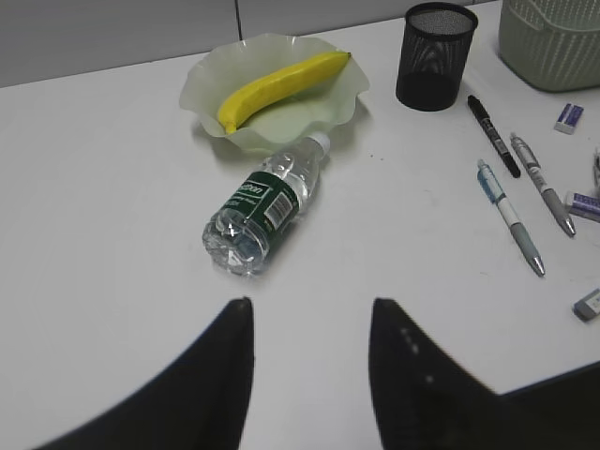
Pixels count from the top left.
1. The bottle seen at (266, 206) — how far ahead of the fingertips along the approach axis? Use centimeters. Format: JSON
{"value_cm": 26.7}
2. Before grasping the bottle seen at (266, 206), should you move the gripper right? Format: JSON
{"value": false}
